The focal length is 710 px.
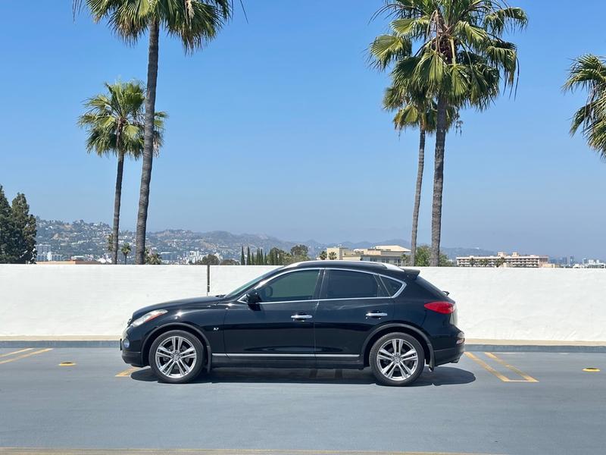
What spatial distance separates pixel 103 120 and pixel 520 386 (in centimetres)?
2763

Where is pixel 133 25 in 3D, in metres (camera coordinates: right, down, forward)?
(-4.21, -5.02, 17.55)

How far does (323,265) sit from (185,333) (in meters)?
2.04

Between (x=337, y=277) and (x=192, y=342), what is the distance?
208 cm

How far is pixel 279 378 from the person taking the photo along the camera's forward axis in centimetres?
973

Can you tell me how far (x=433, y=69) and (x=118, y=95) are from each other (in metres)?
19.4

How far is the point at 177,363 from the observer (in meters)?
9.20

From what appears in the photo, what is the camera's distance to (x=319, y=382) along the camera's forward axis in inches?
373

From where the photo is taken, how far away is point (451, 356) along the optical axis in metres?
9.16

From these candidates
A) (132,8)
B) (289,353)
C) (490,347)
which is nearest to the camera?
(289,353)

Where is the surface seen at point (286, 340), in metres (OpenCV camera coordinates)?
(-0.21, 1.46, 9.09)

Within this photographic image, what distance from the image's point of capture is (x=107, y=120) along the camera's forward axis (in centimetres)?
3297

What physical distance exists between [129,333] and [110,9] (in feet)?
36.7

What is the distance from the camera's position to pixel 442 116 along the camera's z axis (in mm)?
19188

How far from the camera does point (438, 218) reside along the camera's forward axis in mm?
19672

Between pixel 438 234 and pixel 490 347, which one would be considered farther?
pixel 438 234

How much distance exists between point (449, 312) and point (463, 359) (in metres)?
2.99

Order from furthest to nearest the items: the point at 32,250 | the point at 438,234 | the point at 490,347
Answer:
the point at 32,250 → the point at 438,234 → the point at 490,347

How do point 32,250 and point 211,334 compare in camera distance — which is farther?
point 32,250

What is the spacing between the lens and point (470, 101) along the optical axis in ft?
60.4

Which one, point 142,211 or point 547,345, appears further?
point 142,211

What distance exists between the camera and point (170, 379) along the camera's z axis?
9.18m

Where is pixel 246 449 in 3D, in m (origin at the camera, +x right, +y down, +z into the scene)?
(-0.50, 1.96, 6.24)
